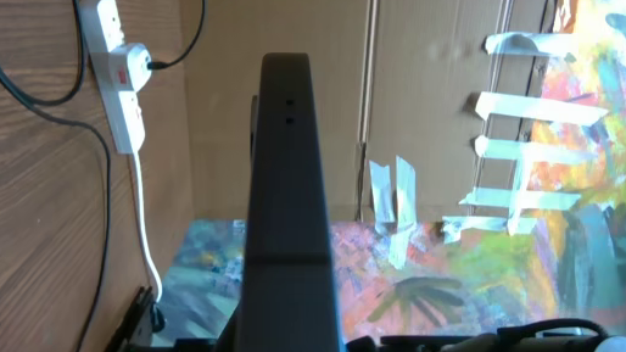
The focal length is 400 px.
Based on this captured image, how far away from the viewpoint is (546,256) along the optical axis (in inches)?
46.95

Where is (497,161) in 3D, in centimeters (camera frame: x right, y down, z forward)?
(48.6, -3.9, 107.6)

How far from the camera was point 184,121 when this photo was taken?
3.028 ft

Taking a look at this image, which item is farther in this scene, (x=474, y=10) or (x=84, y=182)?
(x=474, y=10)

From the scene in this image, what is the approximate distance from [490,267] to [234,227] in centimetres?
75.9

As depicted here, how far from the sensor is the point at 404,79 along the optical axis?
3.226 feet

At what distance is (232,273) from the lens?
1.147 m

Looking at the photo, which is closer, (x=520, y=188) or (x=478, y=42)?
(x=478, y=42)

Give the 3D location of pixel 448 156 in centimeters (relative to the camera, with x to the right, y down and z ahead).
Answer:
(35.5, -5.1, 106.4)

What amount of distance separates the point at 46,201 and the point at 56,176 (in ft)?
0.105

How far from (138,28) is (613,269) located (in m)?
1.425

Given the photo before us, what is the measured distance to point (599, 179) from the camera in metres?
1.121

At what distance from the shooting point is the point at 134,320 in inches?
22.76

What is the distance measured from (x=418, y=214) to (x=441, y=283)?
0.247m

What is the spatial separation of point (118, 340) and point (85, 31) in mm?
416

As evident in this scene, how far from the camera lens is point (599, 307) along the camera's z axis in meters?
1.274

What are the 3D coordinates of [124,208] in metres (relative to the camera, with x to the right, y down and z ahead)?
(-0.282, 0.049, 0.574)

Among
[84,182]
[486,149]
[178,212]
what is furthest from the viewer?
[486,149]

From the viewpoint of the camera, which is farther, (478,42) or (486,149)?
(486,149)

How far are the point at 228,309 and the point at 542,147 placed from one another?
99.0 centimetres

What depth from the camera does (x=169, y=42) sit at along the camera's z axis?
0.799 metres

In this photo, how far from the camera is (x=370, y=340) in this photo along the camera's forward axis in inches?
9.26

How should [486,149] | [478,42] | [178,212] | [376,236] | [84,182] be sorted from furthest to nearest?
[376,236] > [486,149] > [478,42] > [178,212] > [84,182]
